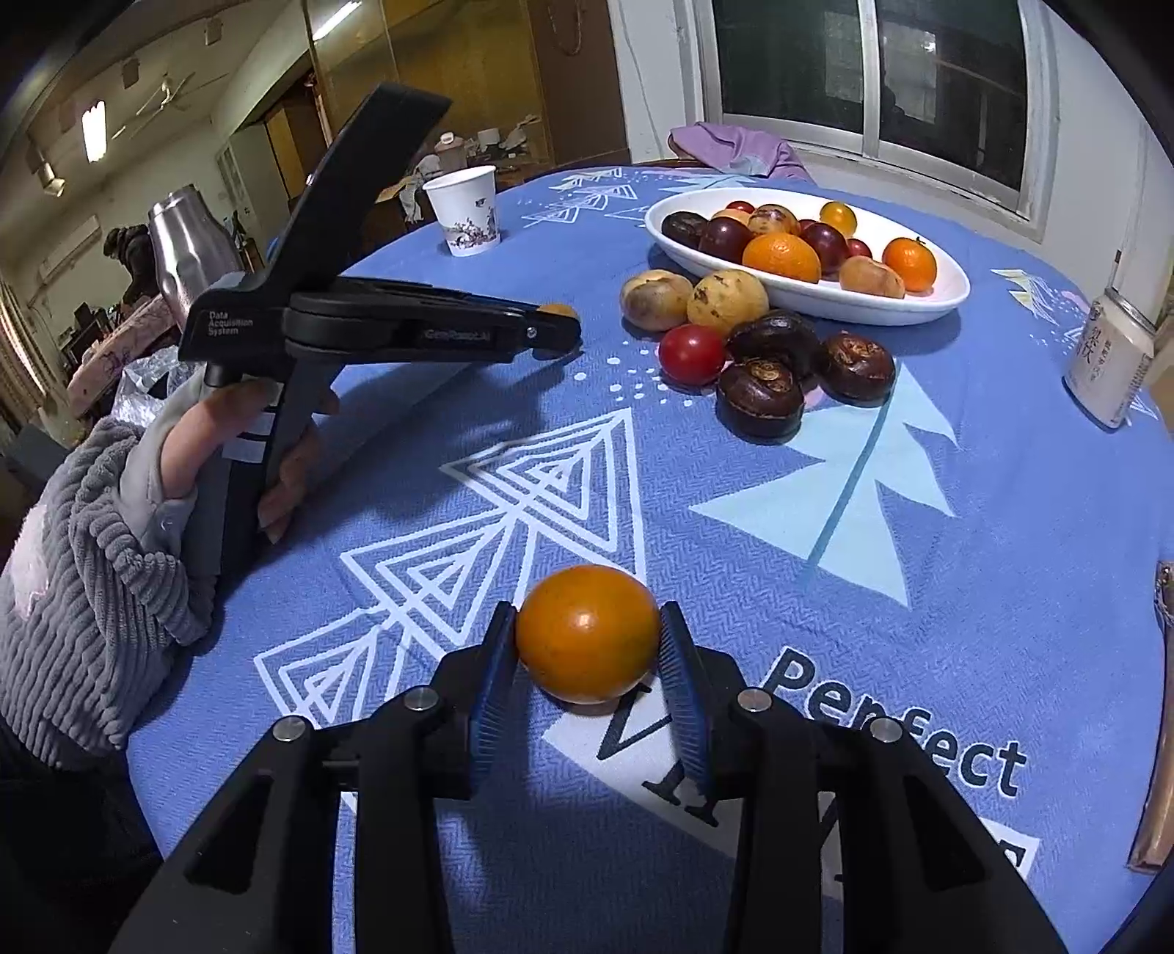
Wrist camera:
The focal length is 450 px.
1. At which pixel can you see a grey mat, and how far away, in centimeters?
This image doesn't seem to have a grey mat in it.
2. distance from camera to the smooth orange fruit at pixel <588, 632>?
Approximately 10.2 centimetres
